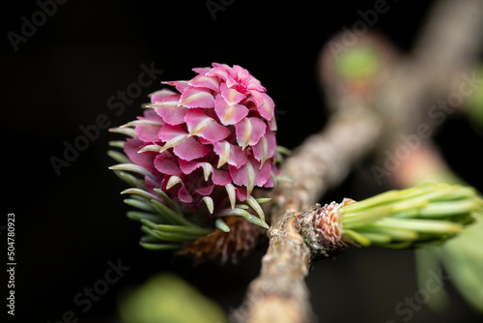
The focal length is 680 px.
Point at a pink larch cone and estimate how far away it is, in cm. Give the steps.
Position in the image: (206, 144)
Opposite edges: (144, 223), (258, 80)
Size in pixels = sqrt((258 - 144)**2 + (223 - 80)**2) = 183 px
Actual size ~ 1.5 cm
Depth = focal length * actual size / size in pixels = 680 * 1.5 / 183 = 5.6 cm
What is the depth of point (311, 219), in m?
0.056
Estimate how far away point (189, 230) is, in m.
0.058
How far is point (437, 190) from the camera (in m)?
0.052
